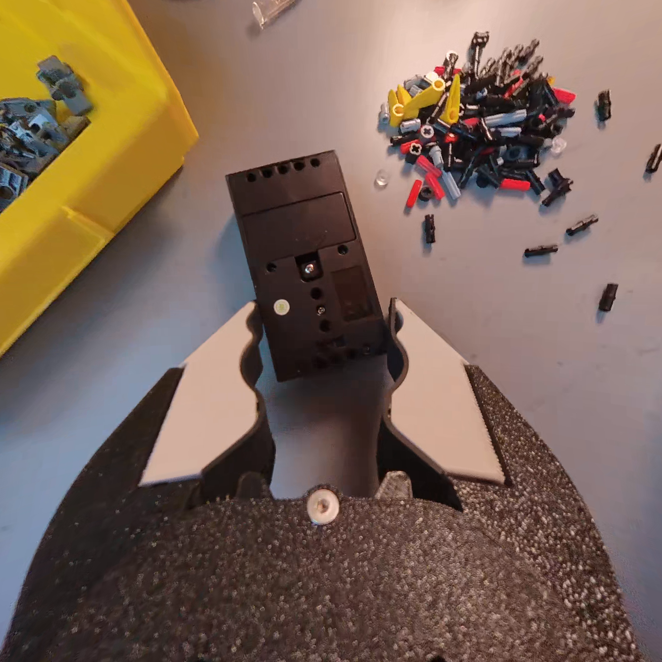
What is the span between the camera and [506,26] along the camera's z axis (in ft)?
0.566

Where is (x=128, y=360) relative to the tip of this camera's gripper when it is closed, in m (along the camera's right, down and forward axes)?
(-0.110, 0.030, -0.001)

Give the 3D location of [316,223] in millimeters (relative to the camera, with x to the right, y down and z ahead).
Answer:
(-7, -52, 134)

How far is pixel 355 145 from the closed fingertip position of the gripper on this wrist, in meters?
0.097

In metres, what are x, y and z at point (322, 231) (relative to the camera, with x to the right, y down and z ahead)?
(-0.004, -0.048, 0.134)

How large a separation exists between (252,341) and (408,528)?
0.075m

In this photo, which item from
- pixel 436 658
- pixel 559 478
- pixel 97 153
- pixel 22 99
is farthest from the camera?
pixel 22 99

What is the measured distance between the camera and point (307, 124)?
0.540ft

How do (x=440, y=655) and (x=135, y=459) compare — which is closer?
(x=440, y=655)

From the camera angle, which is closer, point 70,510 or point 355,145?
point 70,510

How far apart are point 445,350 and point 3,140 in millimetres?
232

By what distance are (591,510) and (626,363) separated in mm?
84

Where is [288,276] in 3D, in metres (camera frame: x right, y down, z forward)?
(-0.020, -0.026, 0.132)

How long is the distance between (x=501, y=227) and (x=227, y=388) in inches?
6.78

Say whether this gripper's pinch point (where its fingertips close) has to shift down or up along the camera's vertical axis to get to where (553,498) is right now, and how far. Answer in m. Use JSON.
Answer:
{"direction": "down", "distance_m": 0.049}

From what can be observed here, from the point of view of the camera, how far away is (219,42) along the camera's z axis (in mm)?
167

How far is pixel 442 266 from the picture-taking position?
16.0cm

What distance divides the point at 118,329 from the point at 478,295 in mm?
203

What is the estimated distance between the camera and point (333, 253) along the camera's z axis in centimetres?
13.4

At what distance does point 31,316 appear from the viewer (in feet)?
0.408

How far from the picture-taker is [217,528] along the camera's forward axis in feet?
0.160

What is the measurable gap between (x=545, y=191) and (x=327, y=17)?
169 mm

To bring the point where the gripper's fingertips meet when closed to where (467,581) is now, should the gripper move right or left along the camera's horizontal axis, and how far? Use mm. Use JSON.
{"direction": "right", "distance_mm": 21}

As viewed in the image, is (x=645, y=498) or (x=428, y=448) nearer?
(x=428, y=448)

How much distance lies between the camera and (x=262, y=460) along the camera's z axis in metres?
0.075

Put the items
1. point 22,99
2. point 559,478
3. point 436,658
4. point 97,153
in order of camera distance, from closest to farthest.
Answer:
point 436,658 < point 559,478 < point 97,153 < point 22,99

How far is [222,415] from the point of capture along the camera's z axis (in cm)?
7.5
